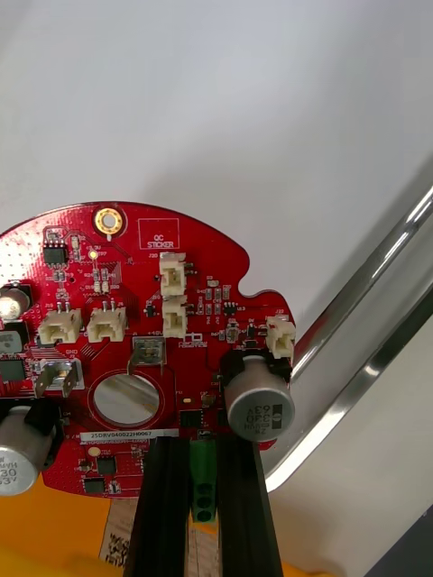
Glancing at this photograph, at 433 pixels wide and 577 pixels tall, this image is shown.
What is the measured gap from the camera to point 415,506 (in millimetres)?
230

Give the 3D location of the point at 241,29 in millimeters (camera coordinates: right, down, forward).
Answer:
(14, -106, 148)

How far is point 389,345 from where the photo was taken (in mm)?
161

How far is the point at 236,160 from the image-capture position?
0.529 feet

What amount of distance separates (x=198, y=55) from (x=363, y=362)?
155 mm

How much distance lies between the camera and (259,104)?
156mm

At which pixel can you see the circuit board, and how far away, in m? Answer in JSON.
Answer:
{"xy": [135, 306], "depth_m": 0.089}

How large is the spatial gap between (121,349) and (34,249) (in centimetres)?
3.2

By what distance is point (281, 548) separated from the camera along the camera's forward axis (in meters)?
0.23

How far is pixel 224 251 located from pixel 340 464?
7.56 inches

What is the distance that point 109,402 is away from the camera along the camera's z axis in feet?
0.32

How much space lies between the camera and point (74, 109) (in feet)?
0.49

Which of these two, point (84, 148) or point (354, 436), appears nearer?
point (84, 148)

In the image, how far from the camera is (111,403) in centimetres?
9.7

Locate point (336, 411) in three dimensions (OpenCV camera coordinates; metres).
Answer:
(0.061, 0.062, 0.166)

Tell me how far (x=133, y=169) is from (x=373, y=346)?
0.14 metres

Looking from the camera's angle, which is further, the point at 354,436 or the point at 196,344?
the point at 354,436

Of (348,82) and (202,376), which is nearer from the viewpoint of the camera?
(202,376)
